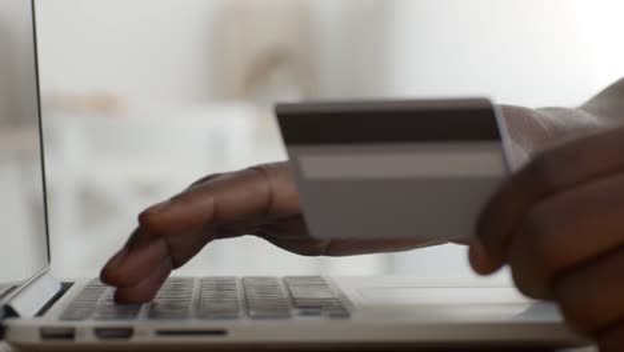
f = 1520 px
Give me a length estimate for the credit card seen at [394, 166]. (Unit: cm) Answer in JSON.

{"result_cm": 7.9}

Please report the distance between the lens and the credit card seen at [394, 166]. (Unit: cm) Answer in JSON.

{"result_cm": 55.9}

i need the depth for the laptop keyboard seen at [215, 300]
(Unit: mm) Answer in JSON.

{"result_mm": 649}

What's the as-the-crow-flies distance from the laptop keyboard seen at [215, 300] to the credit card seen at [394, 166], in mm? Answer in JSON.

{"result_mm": 128}

